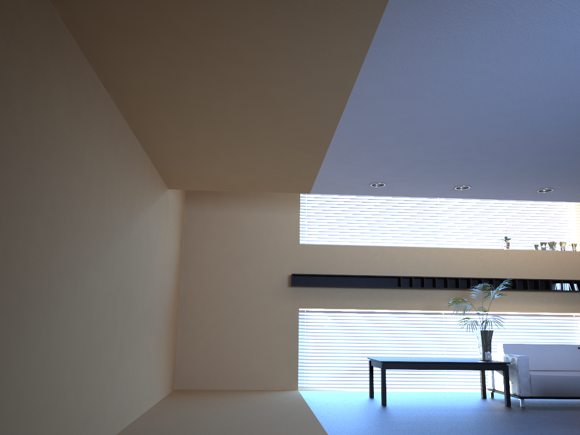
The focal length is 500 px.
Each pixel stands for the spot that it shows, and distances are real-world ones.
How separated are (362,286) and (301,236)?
4.98ft

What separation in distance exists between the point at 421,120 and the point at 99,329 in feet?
11.5

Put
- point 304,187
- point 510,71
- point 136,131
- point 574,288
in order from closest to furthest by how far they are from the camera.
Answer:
1. point 510,71
2. point 136,131
3. point 304,187
4. point 574,288

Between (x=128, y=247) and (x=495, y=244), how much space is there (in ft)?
23.7

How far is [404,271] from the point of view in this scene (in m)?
9.11

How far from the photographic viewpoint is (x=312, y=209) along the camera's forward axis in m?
9.58

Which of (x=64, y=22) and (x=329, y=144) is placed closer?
(x=64, y=22)

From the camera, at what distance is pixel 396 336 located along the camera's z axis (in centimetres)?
922

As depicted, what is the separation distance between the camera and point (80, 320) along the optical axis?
3835mm

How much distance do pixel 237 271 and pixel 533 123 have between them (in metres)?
5.51

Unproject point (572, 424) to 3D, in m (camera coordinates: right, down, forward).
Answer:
(3.26, 2.24, 5.80)

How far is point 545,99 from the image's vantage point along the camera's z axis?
4357 millimetres

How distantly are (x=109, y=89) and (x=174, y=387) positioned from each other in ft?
18.7

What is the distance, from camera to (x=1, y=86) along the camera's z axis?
2573 mm

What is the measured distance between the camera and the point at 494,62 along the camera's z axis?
376 cm

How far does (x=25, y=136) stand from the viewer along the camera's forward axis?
285 centimetres

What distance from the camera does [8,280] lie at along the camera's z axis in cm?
270

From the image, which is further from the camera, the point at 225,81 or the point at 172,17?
the point at 225,81

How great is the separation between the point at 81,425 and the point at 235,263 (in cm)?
514

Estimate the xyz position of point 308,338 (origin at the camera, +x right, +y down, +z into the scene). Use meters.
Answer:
(0.34, 1.96, 9.11)

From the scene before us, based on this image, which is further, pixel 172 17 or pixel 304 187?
pixel 304 187

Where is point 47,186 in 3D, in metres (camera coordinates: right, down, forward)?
(-1.53, -0.28, 3.16)

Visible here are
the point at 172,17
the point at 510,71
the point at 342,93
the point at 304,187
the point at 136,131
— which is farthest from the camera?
the point at 304,187
